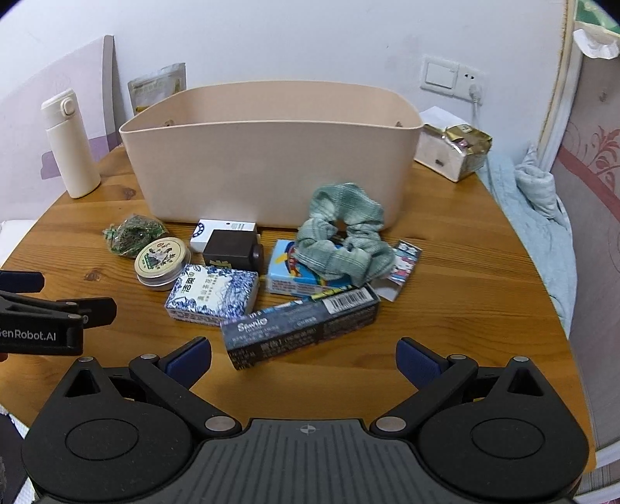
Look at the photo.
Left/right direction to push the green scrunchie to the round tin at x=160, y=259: left.
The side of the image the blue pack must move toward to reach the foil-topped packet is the right.
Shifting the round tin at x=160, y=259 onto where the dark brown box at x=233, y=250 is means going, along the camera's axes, 0.069 metres to the right, 0.006 metres up and 0.006 metres back.
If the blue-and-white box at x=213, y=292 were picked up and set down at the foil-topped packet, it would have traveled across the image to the right.
